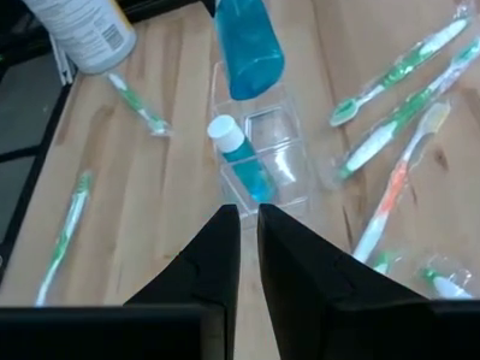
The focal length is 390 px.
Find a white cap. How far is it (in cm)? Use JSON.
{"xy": [225, 133], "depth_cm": 29.5}
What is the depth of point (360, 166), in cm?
34.3
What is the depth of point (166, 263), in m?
0.359
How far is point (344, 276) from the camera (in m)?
0.067
